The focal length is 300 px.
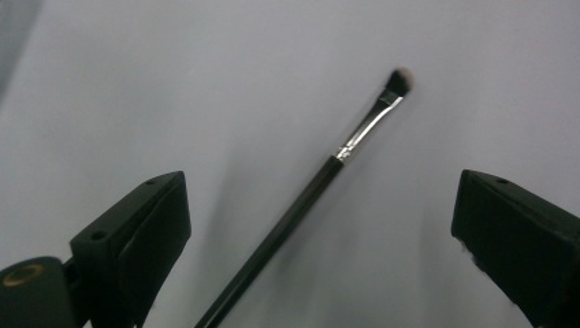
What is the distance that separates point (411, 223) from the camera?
0.133m

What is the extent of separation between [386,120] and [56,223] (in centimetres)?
15.2

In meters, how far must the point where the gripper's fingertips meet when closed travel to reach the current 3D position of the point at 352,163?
0.029

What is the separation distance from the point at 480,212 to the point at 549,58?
0.117 meters

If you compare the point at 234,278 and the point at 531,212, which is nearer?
the point at 531,212

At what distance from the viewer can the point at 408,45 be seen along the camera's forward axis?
141mm

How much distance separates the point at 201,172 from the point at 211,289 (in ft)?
0.164

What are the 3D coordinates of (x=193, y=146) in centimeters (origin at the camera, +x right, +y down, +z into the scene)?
(-4.3, -0.8, 13.2)

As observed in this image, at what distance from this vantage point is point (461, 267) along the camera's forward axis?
0.133 metres

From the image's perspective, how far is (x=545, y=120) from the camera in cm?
14.1

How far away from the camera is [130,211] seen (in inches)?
2.68

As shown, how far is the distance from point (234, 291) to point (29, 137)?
11.2cm

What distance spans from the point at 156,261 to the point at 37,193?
0.093 metres

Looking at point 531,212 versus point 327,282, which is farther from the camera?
point 327,282

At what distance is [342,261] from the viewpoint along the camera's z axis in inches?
5.13

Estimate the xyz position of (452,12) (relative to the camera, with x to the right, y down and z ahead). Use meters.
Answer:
(0.079, -0.074, 0.144)

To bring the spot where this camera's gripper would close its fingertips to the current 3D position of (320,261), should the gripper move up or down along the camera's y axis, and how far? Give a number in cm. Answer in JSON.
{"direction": "down", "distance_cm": 3.5}

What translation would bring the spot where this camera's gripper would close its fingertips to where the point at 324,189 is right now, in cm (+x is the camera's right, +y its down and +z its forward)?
(0.6, 0.4, 1.9)

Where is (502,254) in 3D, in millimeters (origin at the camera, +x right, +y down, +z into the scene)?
(54, 23, 74)

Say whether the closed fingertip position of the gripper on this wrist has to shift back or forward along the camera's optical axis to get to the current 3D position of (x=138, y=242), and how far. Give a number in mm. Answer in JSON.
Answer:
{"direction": "back", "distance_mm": 48}

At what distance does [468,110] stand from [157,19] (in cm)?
15.1

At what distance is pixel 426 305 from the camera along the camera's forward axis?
130 millimetres

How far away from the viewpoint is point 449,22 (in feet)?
0.469

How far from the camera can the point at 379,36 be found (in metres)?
0.141
